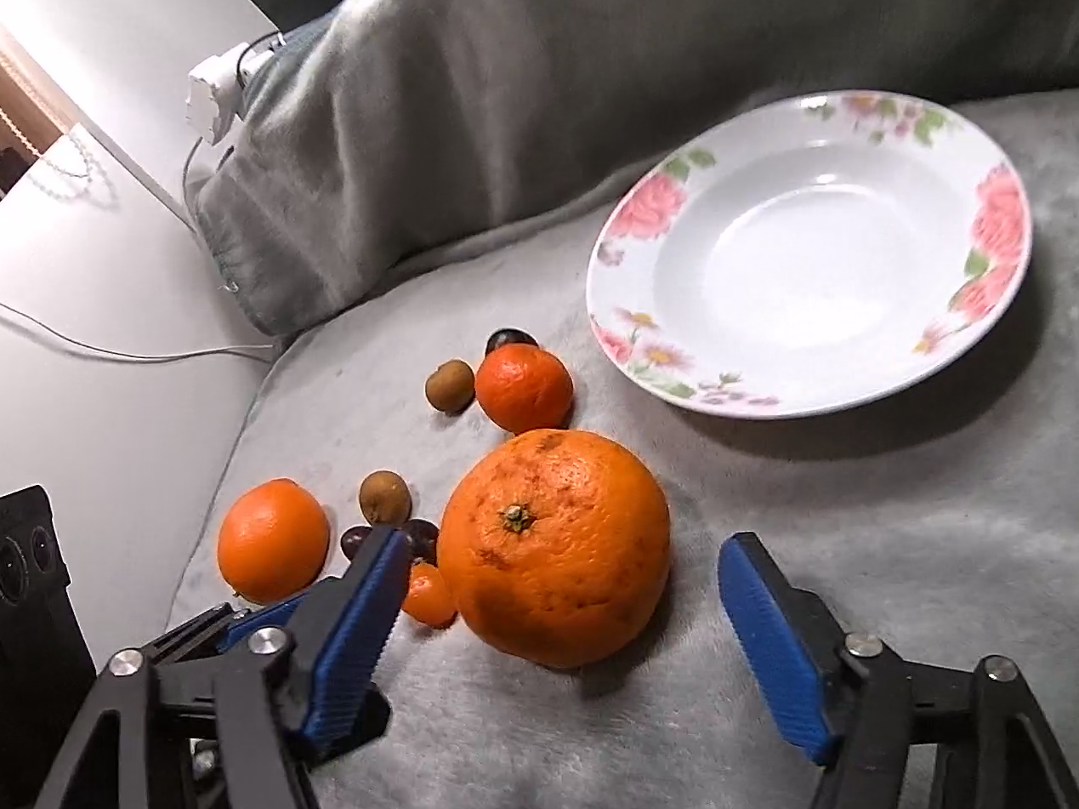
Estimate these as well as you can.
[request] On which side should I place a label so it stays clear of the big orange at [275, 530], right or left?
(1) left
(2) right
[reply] 2
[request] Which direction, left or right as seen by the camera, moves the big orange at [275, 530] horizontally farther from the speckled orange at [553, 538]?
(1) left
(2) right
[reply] 1
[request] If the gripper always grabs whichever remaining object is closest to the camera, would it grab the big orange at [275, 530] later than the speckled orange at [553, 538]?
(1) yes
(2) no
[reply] 1
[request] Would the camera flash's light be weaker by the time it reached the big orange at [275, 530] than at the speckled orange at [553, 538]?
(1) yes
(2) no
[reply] 1
